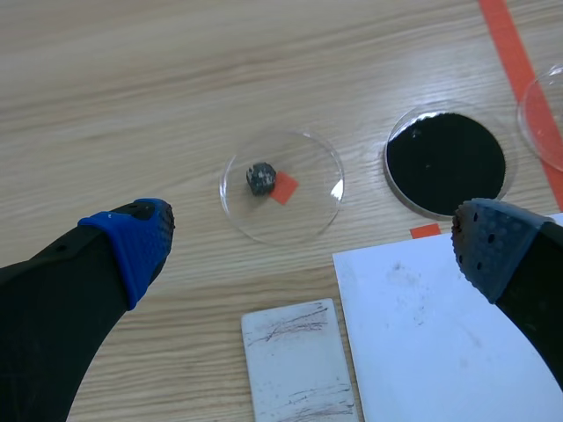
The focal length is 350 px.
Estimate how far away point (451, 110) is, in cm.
26.3
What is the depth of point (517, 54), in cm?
27.0
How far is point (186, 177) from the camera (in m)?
0.274
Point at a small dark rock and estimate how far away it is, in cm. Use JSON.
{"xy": [261, 178], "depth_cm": 24.1}
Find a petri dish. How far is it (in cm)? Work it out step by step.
Position in the image: (281, 187)
Edges: (219, 188), (343, 188)
Size in the image = 343 - 219 = 124 px
True size: about 9.4 cm
Distance = focal length * true size / size in the image = 350 * 9.4 / 124 = 26.5 cm
